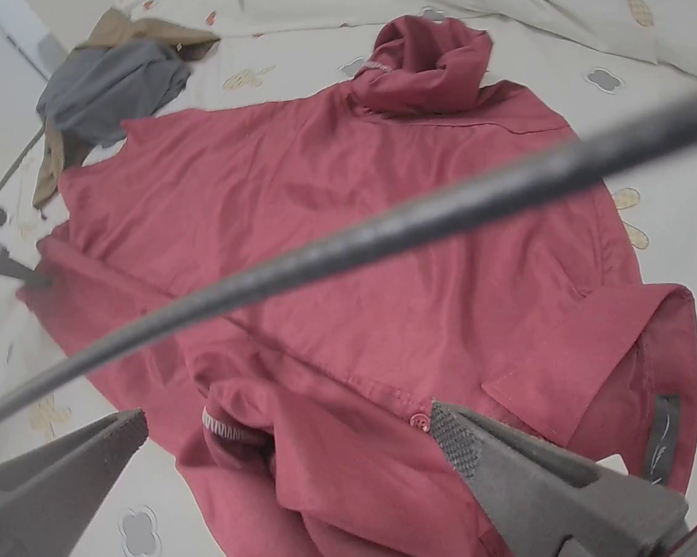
distance from camera to the spot at (544, 427)? Report lengths in cm.
=> 14.7 centimeters
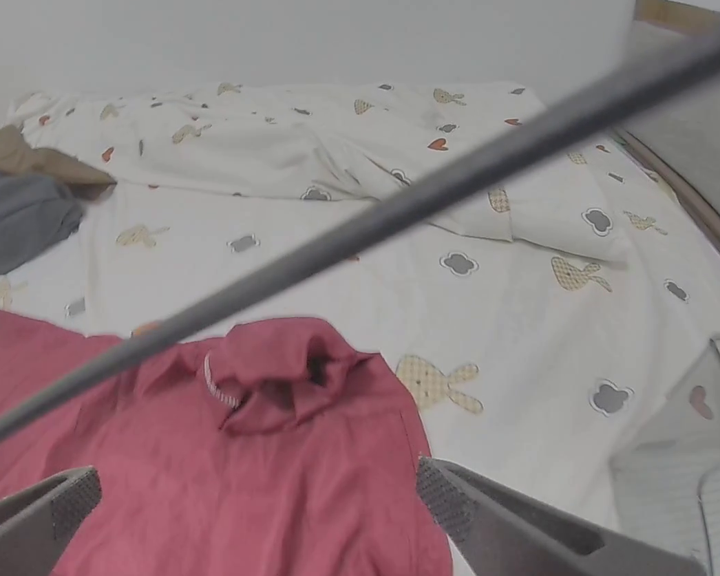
distance from camera to the spot at (489, 7)? Report lengths in cm.
=> 79.9 centimeters
